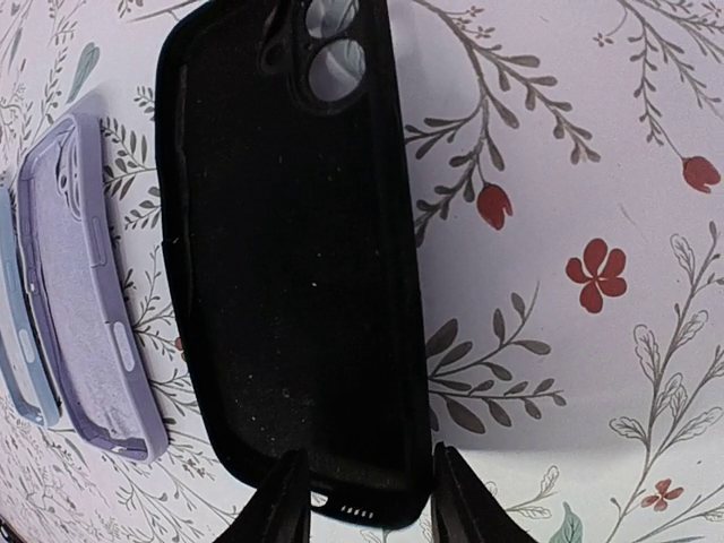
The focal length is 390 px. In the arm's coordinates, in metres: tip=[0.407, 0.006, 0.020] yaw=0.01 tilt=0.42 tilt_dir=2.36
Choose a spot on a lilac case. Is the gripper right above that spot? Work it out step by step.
Lilac case: at (71, 276)
Where the gripper would land: (376, 452)
Gap right in the image ≈ -0.140 m
Gap up in the image ≈ 0.046 m
Image right, in the arm's axes = (cos(yaw), sin(yaw)) = (cos(0.01), sin(0.01)) = (1.000, 0.010)
Image up, in the arm's axes = (-sin(yaw), cos(yaw)) = (-0.010, 1.000)
Move = gap right · image right + gap up · image up = -0.140 · (1.000, 0.010) + 0.046 · (-0.010, 1.000) = (-0.140, 0.045) m
Goal = tip + move = (0.407, 0.006) + (-0.140, 0.045) = (0.267, 0.051) m
Length of the move = √((-0.140)² + 0.045²) = 0.147 m
Lined up (within 0.02 m)? 0.147 ≥ 0.02, so no
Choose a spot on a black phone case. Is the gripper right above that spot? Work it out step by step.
Black phone case: at (290, 242)
Where the gripper would land: (376, 452)
Gap right in the image ≈ -0.021 m
Gap up in the image ≈ 0.059 m
Image right, in the arm's axes = (cos(yaw), sin(yaw)) = (cos(0.01), sin(0.01)) = (1.000, 0.010)
Image up, in the arm's axes = (-sin(yaw), cos(yaw)) = (-0.010, 1.000)
Move = gap right · image right + gap up · image up = -0.021 · (1.000, 0.010) + 0.059 · (-0.010, 1.000) = (-0.022, 0.059) m
Goal = tip + move = (0.407, 0.006) + (-0.022, 0.059) = (0.385, 0.065) m
Length of the move = √((-0.022)² + 0.059²) = 0.063 m
Lined up (within 0.02 m)? 0.063 ≥ 0.02, so no
